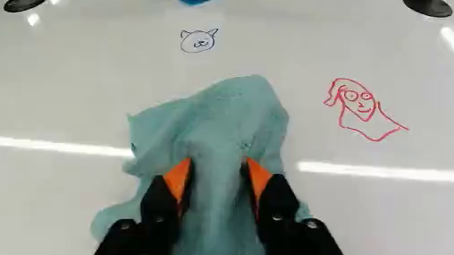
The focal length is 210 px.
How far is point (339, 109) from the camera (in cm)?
26.6
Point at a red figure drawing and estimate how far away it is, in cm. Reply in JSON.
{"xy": [362, 114], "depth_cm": 26.1}
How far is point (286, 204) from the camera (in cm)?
12.2
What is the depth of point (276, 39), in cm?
35.1
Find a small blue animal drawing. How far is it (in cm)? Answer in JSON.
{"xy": [197, 41], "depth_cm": 35.4}
